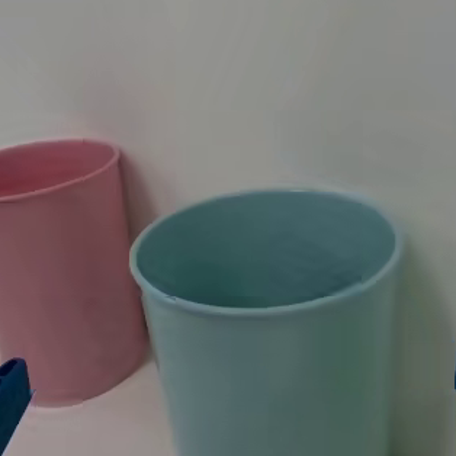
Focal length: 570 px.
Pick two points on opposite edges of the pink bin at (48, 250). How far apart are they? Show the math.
Actual span: about 26.7 cm
Edge pixels: (27, 145), (66, 402)
Span in the image = sqrt((66 - 27)^2 + (402 - 145)^2) = 260 px
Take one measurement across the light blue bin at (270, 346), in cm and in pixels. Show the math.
Actual span: about 13.3 cm
Edge pixels: (163, 381), (384, 399)
Span in the image = sqrt((384 - 163)^2 + (399 - 381)^2) = 222 px
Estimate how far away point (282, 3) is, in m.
0.382
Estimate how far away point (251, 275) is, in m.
0.437
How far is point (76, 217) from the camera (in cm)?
50.0
